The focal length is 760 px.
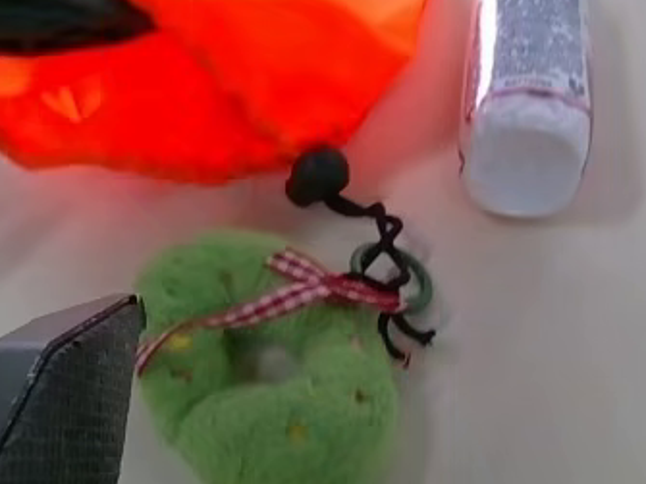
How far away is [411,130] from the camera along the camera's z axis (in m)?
0.250

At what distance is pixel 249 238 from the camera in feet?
0.634

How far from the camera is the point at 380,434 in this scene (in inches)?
6.16

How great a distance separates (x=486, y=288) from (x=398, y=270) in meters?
0.023

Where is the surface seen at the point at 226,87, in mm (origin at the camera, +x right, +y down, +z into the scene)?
(-27, -43, 216)

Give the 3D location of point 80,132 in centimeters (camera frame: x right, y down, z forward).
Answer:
(-7.2, -3.3, 22.9)

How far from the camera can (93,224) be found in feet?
0.779

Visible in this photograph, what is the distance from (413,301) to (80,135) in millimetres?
112

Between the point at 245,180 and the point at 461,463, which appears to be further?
the point at 245,180

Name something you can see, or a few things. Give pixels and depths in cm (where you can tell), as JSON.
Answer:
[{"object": "thin black cord", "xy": [375, 249]}, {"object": "fuzzy green disc", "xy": [280, 390], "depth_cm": 16.0}]

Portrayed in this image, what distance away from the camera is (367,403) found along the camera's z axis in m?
0.160

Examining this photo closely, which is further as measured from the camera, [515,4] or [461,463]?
[515,4]

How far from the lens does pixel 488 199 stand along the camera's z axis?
0.694ft

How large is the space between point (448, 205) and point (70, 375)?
6.32 inches

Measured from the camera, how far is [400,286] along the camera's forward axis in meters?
0.190

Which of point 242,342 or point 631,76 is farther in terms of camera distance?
point 631,76

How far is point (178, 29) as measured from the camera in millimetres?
212
